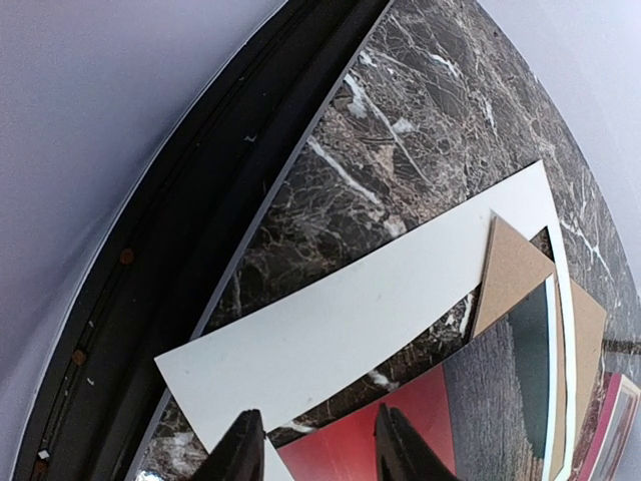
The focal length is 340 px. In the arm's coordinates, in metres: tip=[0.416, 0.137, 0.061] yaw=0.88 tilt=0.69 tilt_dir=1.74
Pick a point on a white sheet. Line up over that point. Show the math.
White sheet: at (287, 356)
Going straight down, the gripper lands at: (268, 383)
Gap right in the picture: about 0.009 m
Gap up in the picture: about 0.011 m
Picture right, in the arm's axes = (cos(yaw), sin(yaw)) = (cos(0.88), sin(0.88)) = (0.637, 0.771)
Picture up, in the arm's axes = (-sin(yaw), cos(yaw)) = (-0.771, 0.637)
Move = gap right * picture right + gap up * picture up = 0.009 * (0.637, 0.771) + 0.011 * (-0.771, 0.637) = (-0.003, 0.014) m
Goal = tip + move = (0.416, 0.137) + (-0.003, 0.014) = (0.413, 0.151) m
Distance to move = sqrt((-0.003)^2 + 0.014^2) = 0.014 m
Lined up to begin with (within 0.02 m)? 0.014 < 0.02, so yes
